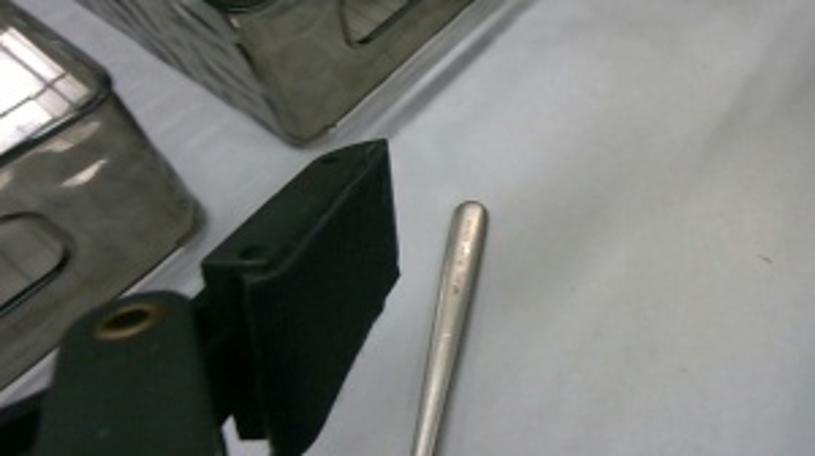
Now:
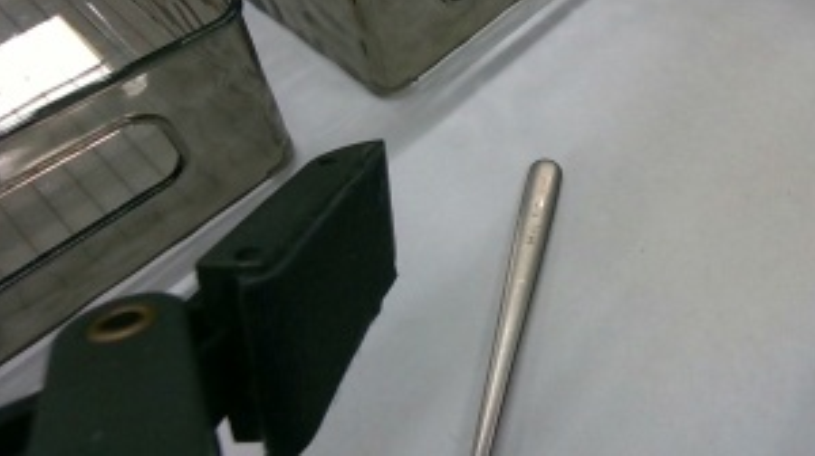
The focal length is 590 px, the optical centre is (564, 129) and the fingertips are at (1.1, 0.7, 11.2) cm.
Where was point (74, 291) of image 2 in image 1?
out of view
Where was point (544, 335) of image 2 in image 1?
[475, 390]
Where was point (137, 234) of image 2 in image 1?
[31, 326]
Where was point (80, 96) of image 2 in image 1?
out of view
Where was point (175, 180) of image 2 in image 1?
[61, 271]
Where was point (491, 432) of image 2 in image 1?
out of view
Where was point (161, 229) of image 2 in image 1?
[58, 317]
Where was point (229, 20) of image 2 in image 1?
[102, 100]
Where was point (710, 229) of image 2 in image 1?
[642, 260]
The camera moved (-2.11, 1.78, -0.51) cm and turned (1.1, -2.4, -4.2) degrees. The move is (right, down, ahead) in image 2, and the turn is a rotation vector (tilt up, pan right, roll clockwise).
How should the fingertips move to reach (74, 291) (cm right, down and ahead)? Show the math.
Same point in image 1: out of view, so can't triangulate
Estimated depth ≈ 17.3 cm
Right of the camera = (x − centre x) × depth / focal length = (74 − 564) × 17.3 / 590 = -14.4 cm
Down from the camera = (y − centre y) × depth / focal length = (291 − 129) × 17.3 / 590 = 4.8 cm
From the fingertips = (right, down, depth) − fingertips = (-14.4, 4.8, 17.3) − (1.1, 0.7, 11.2) = (-15.5, 4.1, 6.1) cm
Is that point where the fingertips would close? no
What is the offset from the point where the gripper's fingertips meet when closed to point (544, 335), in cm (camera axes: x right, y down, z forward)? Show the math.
Same point in image 1: (475, 390)
Lens distortion: small
With the camera's turn undone = (475, 390) rotated by (-1.1, 2.4, 4.2) degrees = (480, 396)
Parallax in x = 480 − 544 = -64 px
Pixels from centre = 480 − 564 = -84 px
Depth = (focal length × move right − pixels from centre × move ahead) / parallax = (590 × (-2.11) − (-84) × (-0.51)) / (-64) = (-1244.9 − 42.84) / (-64) = -1287.74 / (-64) = 20.1 cm
Right of the camera = (x − centre x) × depth / focal length = (544 − 564) × 20.1 / 590 = -0.7 cm
Down from the camera = (y − centre y) × depth / focal length = (335 − 129) × 20.1 / 590 = 7.0 cm
From the fingertips = (right, down, depth) − fingertips = (-0.7, 7.0, 20.1) − (1.1, 0.7, 11.2) = (-1.8, 6.3, 8.9) cm
Is that point where the fingertips would close? no
